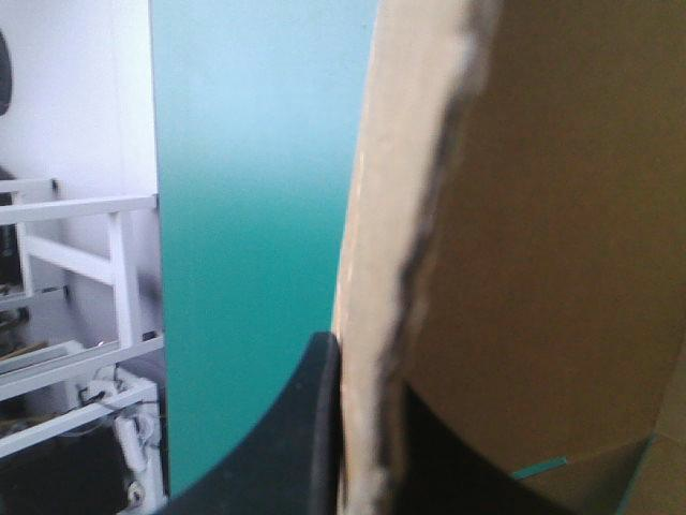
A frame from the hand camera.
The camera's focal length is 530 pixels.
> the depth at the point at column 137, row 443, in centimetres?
241.3
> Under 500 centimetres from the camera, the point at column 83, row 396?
yep
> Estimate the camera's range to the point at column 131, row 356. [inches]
95.8
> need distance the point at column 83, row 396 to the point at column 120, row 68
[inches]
63.5
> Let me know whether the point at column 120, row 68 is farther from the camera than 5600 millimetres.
nope
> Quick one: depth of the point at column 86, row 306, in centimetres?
305.0
